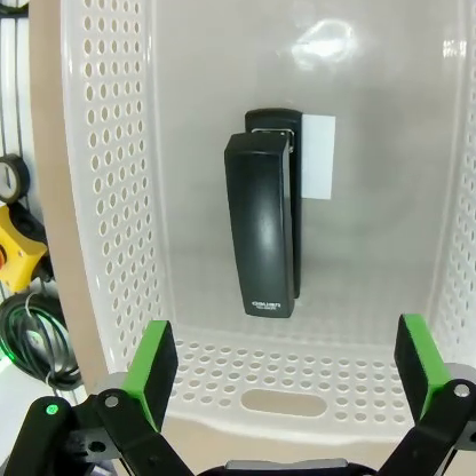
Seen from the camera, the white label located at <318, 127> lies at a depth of 236 mm.
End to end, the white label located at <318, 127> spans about 49 mm.
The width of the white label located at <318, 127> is 18 mm.
